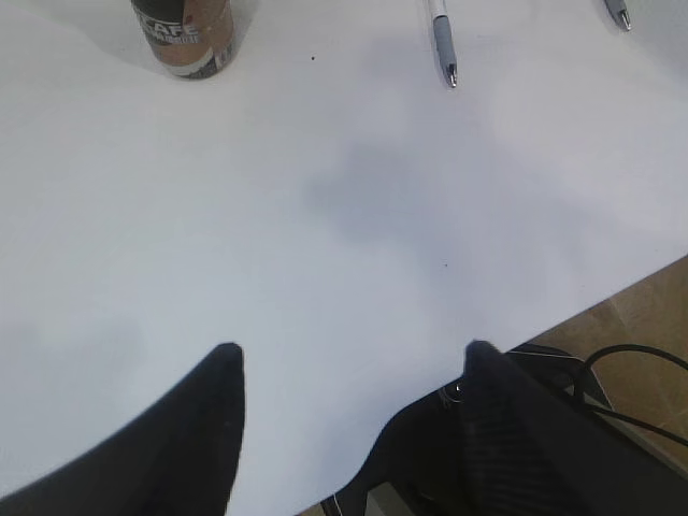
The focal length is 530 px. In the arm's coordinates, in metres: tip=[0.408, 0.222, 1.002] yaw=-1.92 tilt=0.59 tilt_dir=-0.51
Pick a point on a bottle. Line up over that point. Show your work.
Bottle: at (189, 32)
Spot straight below the gripper: (311, 363)
Gap right in the image ~ -0.079 m
Gap up in the image ~ 0.195 m
Image right, in the arm's axes = (cos(yaw), sin(yaw)) = (cos(-1.92), sin(-1.92)) = (-0.342, -0.940)
Image up, in the arm's axes = (-sin(yaw), cos(yaw)) = (0.940, -0.342)
Move = gap right * image right + gap up * image up = -0.079 * (-0.342, -0.940) + 0.195 * (0.940, -0.342) = (0.210, 0.008) m
Target = tip + move = (0.408, 0.222) + (0.210, 0.008) = (0.618, 0.230) m
Length of the move = sqrt(0.210**2 + 0.008**2) = 0.210 m
Lined up before moving (within 0.02 m)? 0.210 >= 0.02, so no
